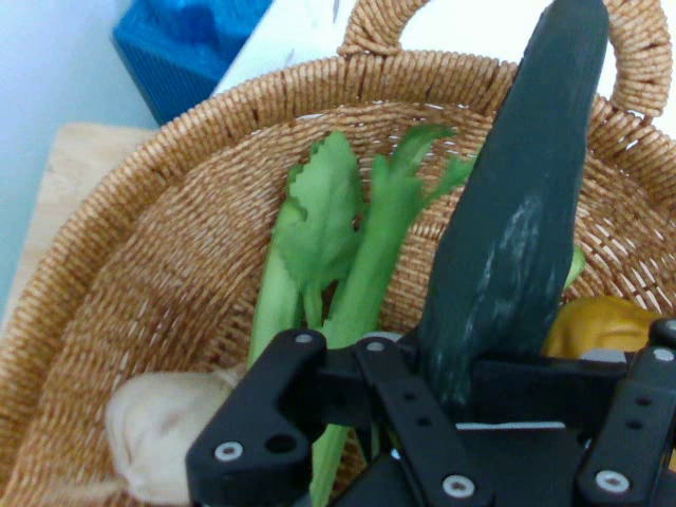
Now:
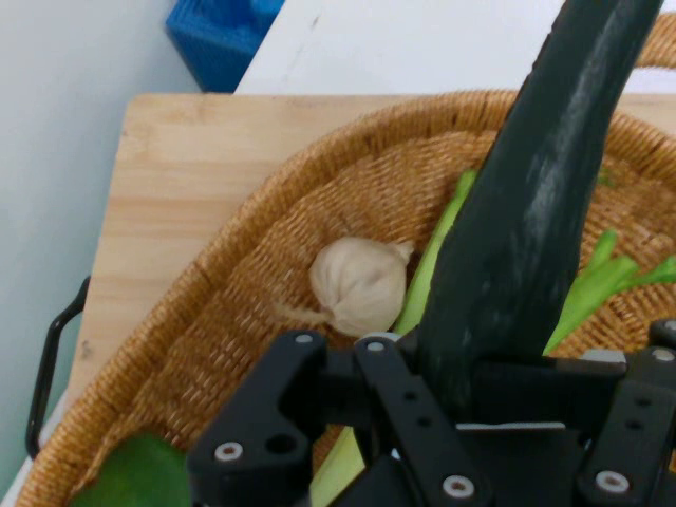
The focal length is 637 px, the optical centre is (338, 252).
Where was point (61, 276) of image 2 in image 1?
out of view
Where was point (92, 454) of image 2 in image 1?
out of view
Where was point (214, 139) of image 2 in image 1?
hidden
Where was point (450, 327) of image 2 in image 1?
moved
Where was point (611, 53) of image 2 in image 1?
moved
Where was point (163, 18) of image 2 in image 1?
[110, 26]
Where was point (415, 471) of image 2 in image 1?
on the gripper
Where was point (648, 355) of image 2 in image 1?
on the gripper
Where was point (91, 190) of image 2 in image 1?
[10, 219]
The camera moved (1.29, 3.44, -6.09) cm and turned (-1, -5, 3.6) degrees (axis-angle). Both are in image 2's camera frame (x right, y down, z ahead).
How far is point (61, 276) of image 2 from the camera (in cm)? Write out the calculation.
In image 1: out of view, so can't triangulate
Depth ≈ 54.8 cm
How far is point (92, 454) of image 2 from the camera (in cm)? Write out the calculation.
In image 1: out of view, so can't triangulate
Depth ≈ 28.5 cm
